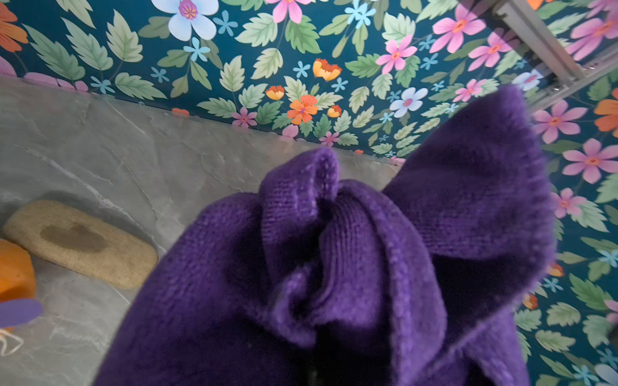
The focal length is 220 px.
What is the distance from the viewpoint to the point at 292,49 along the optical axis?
390mm

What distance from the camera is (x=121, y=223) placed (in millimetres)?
318

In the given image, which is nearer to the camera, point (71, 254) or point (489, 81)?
point (71, 254)

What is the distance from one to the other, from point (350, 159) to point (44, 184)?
610 mm

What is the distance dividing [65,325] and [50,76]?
14.51 inches

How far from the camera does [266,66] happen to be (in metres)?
0.408

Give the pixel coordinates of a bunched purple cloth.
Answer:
[334,267]

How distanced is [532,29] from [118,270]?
0.763m

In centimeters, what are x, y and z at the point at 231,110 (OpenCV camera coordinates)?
(-14.8, -17.4, 47.6)

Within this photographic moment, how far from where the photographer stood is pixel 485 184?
0.200 ft

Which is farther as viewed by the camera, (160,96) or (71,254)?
(160,96)

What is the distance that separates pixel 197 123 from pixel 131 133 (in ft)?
0.378

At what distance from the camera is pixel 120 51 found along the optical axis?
0.345m

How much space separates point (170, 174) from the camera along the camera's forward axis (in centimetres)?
38.1

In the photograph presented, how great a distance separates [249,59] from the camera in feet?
1.287

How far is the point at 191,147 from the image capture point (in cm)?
42.1

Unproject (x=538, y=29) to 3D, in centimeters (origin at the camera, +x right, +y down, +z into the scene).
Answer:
(44.4, -28.5, 39.9)

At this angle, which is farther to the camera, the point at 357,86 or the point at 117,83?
the point at 357,86
